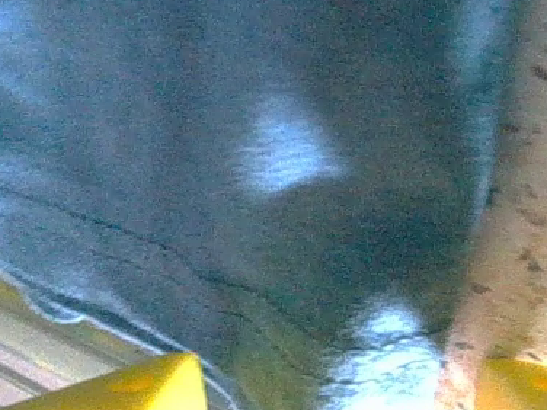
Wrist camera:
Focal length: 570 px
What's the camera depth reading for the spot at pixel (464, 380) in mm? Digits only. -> 91
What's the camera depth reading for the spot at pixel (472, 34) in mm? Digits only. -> 59
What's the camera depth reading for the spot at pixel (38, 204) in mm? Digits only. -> 110
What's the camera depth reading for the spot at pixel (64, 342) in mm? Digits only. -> 160
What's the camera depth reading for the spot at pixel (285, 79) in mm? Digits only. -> 71
